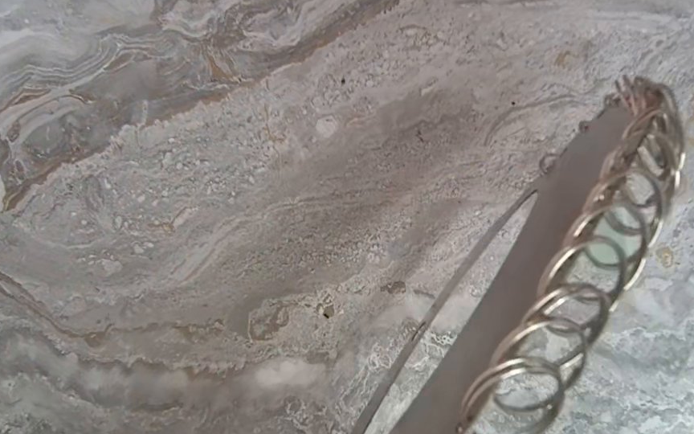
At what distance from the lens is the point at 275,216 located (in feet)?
0.89

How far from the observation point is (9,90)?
0.31 meters

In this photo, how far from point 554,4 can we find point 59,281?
0.28 m

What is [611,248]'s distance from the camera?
0.24 meters

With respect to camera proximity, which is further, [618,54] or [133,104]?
[133,104]

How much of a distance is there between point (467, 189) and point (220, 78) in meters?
0.14

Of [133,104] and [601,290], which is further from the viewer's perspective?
[133,104]

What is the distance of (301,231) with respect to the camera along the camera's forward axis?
0.881 feet

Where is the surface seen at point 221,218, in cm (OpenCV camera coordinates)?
(-6.1, 0.2, 27.7)

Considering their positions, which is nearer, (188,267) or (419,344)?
(419,344)

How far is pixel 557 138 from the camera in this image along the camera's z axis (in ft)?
0.84

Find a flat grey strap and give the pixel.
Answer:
[476,327]

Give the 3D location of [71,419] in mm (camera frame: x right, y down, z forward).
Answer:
(-133, 93, 271)

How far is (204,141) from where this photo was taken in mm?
285

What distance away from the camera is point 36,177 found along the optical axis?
11.70 inches

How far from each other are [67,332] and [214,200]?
0.311 ft

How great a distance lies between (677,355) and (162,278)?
24.6 centimetres

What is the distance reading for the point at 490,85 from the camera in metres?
0.27

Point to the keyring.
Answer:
[577, 292]
